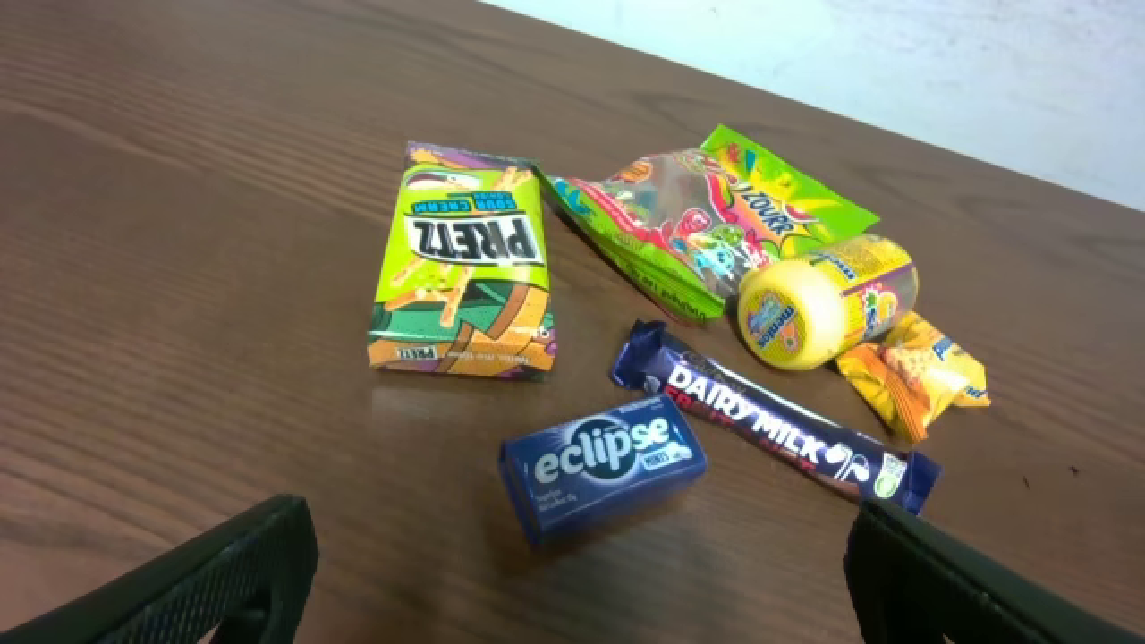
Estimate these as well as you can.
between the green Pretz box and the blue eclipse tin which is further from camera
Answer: green Pretz box
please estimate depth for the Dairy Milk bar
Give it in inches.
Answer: 10.1
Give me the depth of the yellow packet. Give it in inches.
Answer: 10.9
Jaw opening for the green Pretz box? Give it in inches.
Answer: 2.9
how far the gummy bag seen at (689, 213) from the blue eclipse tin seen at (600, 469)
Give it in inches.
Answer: 7.1
